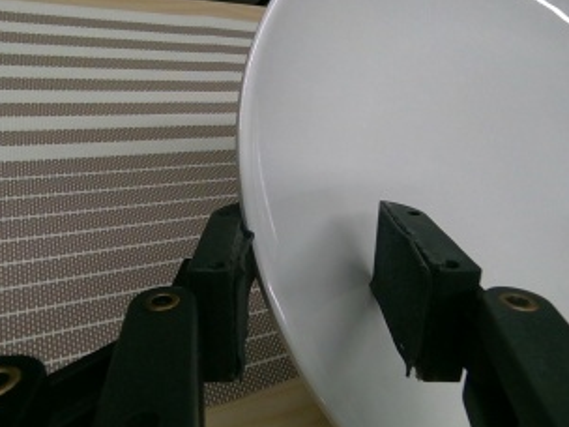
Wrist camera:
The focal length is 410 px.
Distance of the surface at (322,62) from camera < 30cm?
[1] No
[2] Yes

[2]

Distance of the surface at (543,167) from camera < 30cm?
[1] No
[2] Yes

[2]

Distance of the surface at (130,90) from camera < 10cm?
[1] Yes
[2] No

[2]

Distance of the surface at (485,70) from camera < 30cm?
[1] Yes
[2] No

[1]

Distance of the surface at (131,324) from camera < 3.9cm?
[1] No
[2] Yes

[1]

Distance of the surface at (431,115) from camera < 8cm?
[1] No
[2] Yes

[1]

